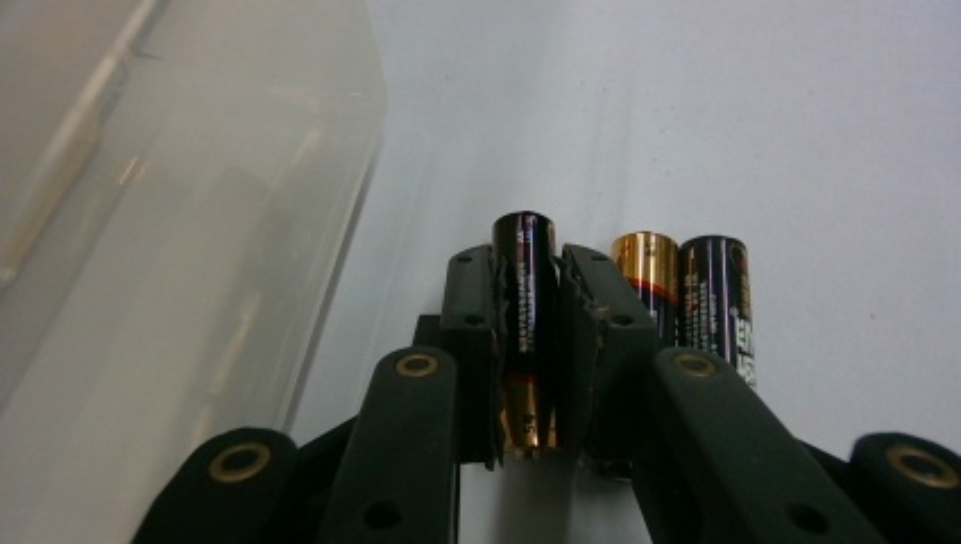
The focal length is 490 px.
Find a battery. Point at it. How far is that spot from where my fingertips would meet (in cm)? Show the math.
Where the fingertips would meet: pixel (522, 305), depth ~ 11.4 cm
Battery: pixel (715, 323), depth ~ 9.4 cm
Forward = object depth - fingertip depth = 9.4 - 11.4 = -2.0 cm
Right of the fingertips ~ 3.5 cm
Down from the fingertips ~ 0.2 cm
Distance = sqrt(forward**2 + right**2 + down**2) = sqrt((-2.0)**2 + 3.5**2 + 0.2**2) = 4.0 cm
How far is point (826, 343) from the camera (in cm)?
10.4
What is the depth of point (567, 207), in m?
0.121
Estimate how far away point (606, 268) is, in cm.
8.7
